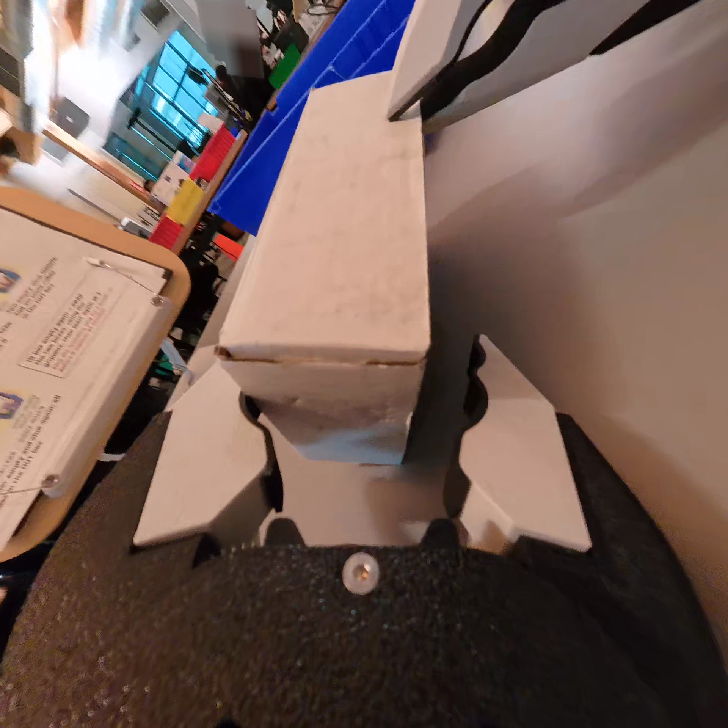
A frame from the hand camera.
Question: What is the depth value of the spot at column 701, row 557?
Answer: That's 8.3 centimetres.

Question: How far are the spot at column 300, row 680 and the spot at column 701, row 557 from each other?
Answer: About 10.9 centimetres.

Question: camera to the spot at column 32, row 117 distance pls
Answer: Roughly 413.7 centimetres from the viewpoint.

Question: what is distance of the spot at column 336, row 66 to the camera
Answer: Maybe 39.8 centimetres.

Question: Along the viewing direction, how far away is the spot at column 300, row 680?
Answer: Its depth is about 4.0 centimetres.

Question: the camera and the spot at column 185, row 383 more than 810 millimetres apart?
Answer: No.

